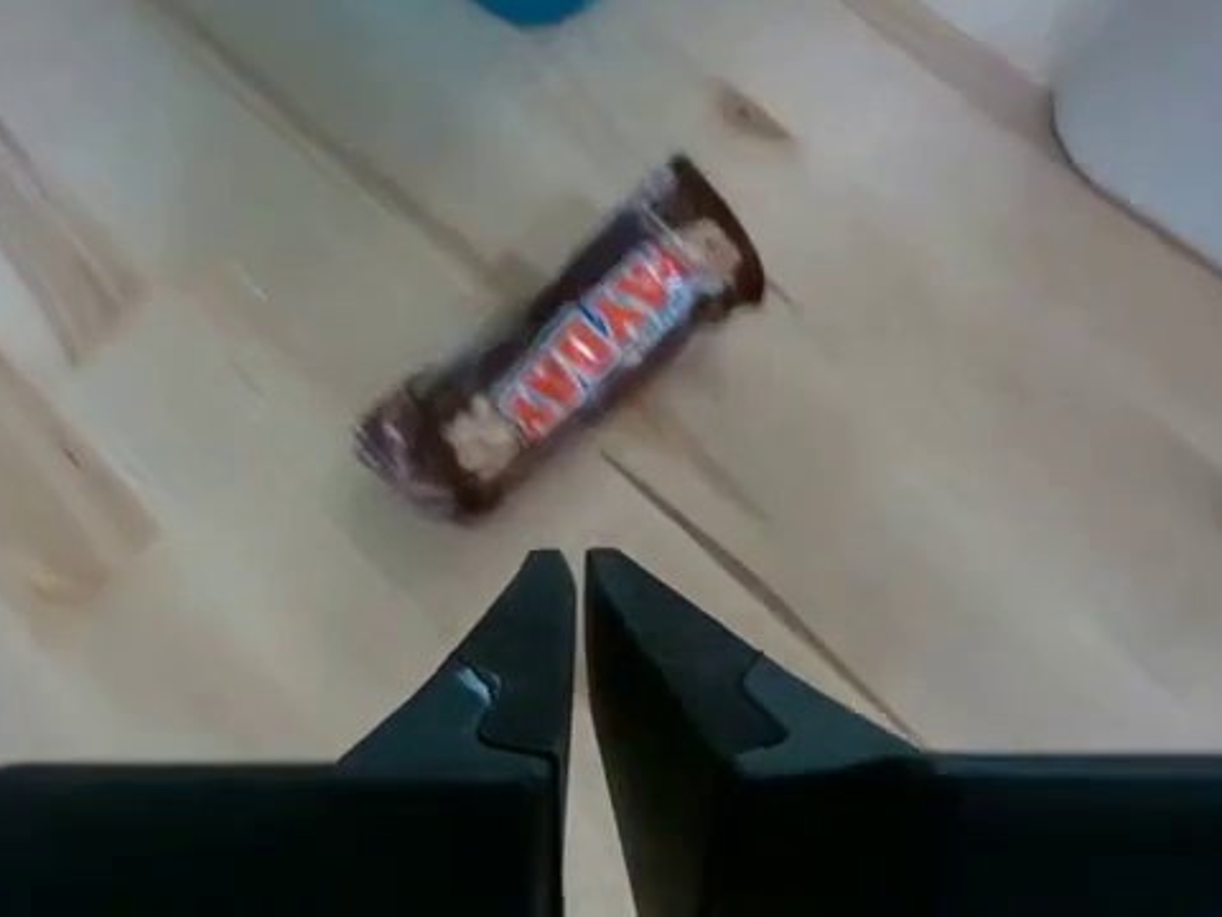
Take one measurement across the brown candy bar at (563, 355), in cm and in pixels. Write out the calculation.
Physical size ~ 9.6 cm
Opposite edges: (400, 490), (734, 214)
Size in the image = sqrt((734 - 400)**2 + (490 - 214)**2) = 433 px
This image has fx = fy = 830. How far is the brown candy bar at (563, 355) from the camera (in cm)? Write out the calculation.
Distance from the camera = focal length * physical size / size in the image = 830 * 9.6 / 433 = 18.4 cm
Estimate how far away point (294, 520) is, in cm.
20.3
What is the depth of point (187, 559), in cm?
20.5
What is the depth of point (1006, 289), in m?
0.18
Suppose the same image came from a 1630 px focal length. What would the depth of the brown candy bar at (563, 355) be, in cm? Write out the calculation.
Distance from the camera = focal length * physical size / size in the image = 1630 * 9.6 / 433 = 36.1 cm
